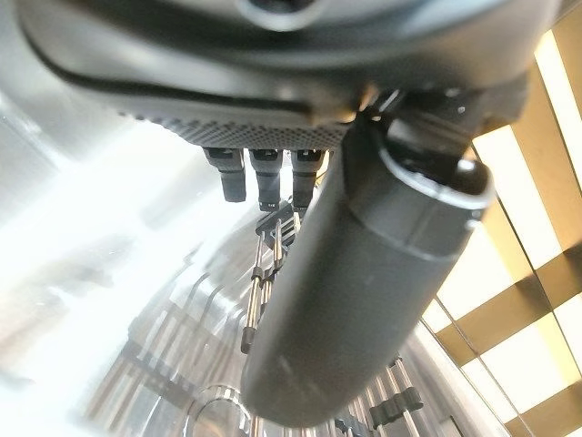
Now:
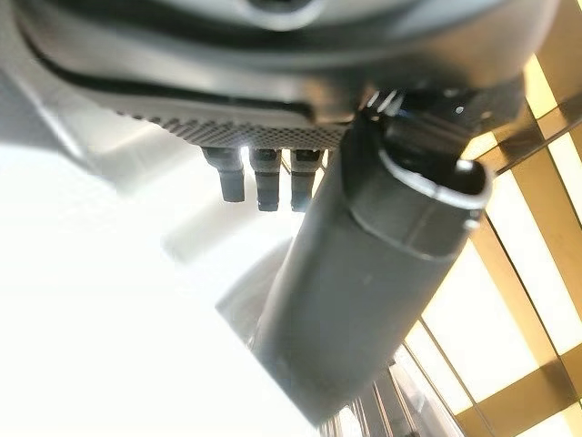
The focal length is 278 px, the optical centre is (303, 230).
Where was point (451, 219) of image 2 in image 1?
on the gripper
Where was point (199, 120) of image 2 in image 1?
on the gripper
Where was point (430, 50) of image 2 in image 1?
on the gripper
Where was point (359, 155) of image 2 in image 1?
on the gripper
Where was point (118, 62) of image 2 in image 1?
on the gripper
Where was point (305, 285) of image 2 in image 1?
on the gripper
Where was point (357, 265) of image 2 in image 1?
moved
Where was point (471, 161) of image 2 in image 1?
on the gripper
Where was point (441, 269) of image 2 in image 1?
on the gripper
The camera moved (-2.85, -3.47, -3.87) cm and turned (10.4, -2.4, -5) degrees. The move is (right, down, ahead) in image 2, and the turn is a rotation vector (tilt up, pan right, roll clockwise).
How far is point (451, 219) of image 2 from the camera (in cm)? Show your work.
Same point in image 1: it moves with the camera, so can't triangulate
Depth ≈ 5.0 cm
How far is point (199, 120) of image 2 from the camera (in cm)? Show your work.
Same point in image 1: it moves with the camera, so can't triangulate
Depth ≈ 6.2 cm
